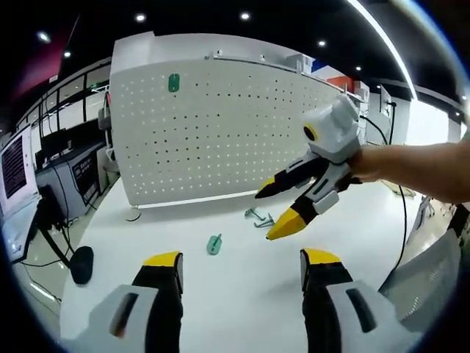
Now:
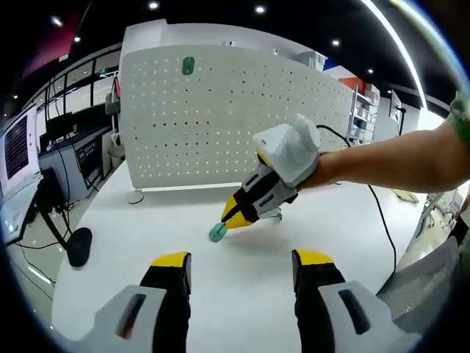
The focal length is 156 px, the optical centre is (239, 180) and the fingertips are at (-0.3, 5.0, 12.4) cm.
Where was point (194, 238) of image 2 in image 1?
[193, 252]
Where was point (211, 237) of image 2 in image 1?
[210, 251]
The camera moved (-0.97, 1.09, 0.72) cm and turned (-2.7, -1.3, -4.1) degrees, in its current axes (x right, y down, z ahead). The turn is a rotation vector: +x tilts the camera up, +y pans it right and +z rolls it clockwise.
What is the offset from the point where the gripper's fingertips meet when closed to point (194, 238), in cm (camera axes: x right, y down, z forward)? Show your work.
In image 1: (193, 252)
Lens distortion: too large to triangulate
Estimated depth ≈ 26.9 cm
Right of the camera ≈ -8.3 cm
Down from the camera ≈ 10.9 cm
From the fingertips = (right, down, depth) − fingertips = (-8.3, 10.9, 26.9) − (-0.3, 5.0, 12.4) = (-8.0, 5.9, 14.5) cm
Would closing now pinch that exact spot? no
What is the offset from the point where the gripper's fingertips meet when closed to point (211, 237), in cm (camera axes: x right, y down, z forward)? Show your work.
In image 1: (210, 251)
Lens distortion: small
Corrected for the turn = (210, 251) rotated by (2.7, 1.3, 4.1) degrees = (210, 240)
Disparity in y = 240 − 237 = 3 px, too small to triangulate
Estimated depth ≈ 26.8 cm
Right of the camera ≈ -5.0 cm
Down from the camera ≈ 10.5 cm
From the fingertips = (right, down, depth) − fingertips = (-5.0, 10.5, 26.8) − (-0.3, 5.0, 12.4) = (-4.7, 5.5, 14.4) cm
Would closing now pinch that exact spot? no
